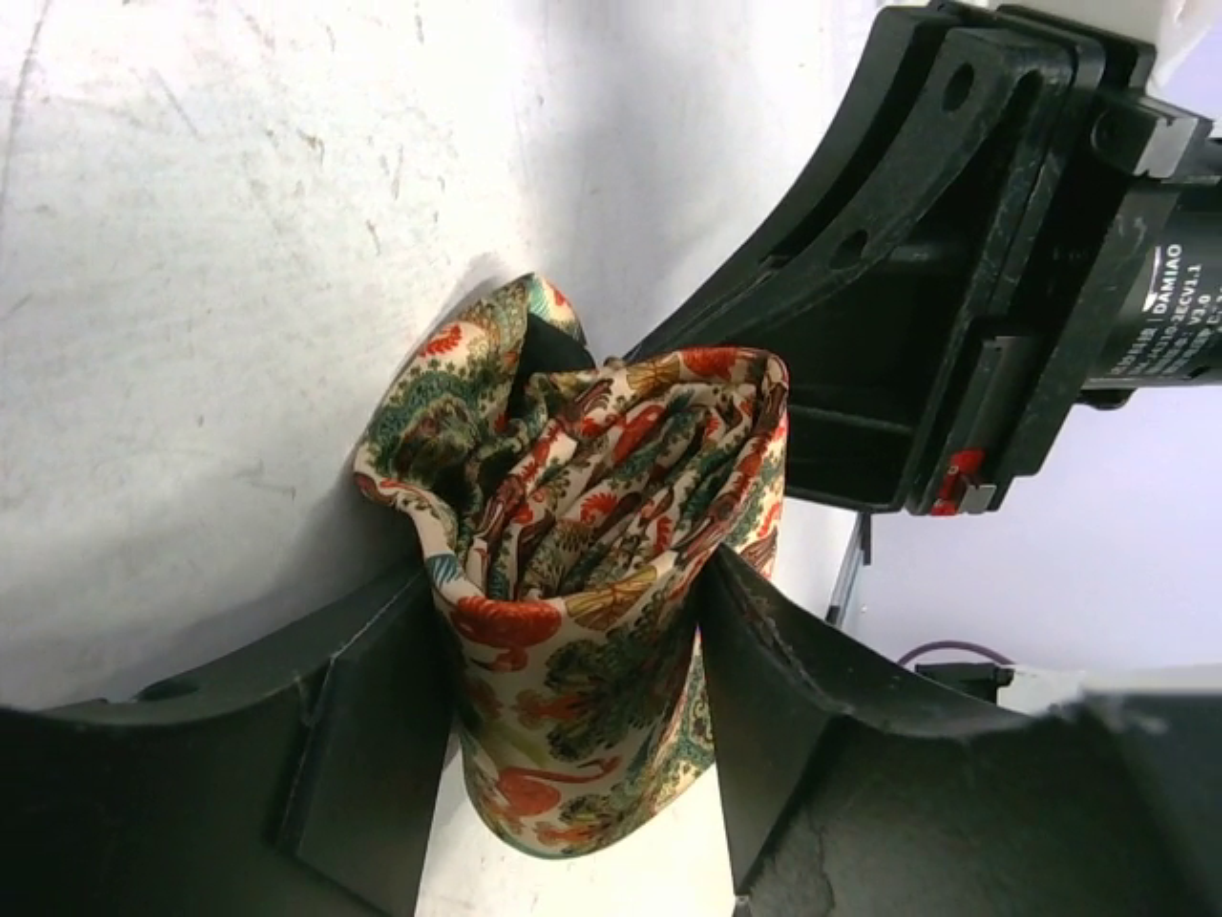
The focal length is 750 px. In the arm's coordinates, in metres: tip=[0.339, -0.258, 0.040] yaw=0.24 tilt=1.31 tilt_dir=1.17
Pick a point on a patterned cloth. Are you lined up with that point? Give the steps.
Patterned cloth: at (569, 497)
Going straight down, the gripper lands at: (474, 546)
Offset right in the image ~ -0.008 m, ignoring height (the point only appears right of the landing spot because of the viewpoint)
Offset up in the image ~ 0.011 m
Image right, in the arm's axes = (cos(yaw), sin(yaw)) = (cos(0.24), sin(0.24)) = (0.971, 0.238)
Image up, in the arm's axes = (-sin(yaw), cos(yaw)) = (-0.238, 0.971)
Move = offset right * image right + offset up * image up = -0.008 * (0.971, 0.238) + 0.011 * (-0.238, 0.971) = (-0.010, 0.009) m
Target = tip + move = (0.339, -0.258) + (-0.010, 0.009) = (0.329, -0.249) m
Distance to move = sqrt((-0.010)**2 + 0.009**2) = 0.013 m
Lined up (within 0.02 m)? 0.013 < 0.02, so yes
